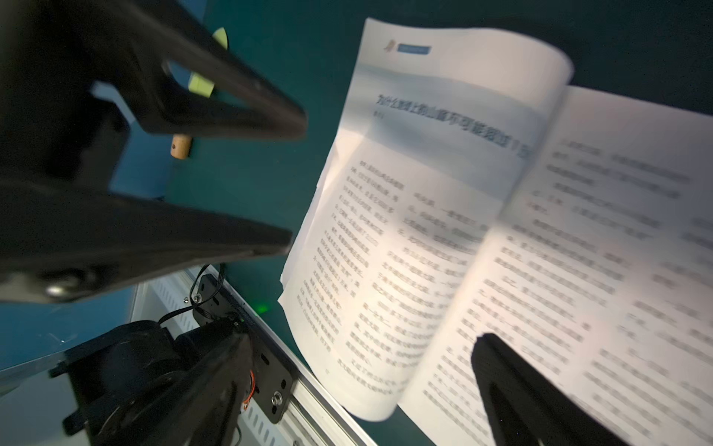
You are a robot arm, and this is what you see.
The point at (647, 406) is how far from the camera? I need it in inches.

approx. 5.5in

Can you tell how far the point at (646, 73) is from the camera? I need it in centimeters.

approx. 14.2cm

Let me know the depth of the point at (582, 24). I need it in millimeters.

approx. 156mm

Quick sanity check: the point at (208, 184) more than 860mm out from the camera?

no

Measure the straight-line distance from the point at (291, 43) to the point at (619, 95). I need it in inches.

approx. 11.2in

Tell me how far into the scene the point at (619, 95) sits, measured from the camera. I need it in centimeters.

approx. 14.7cm

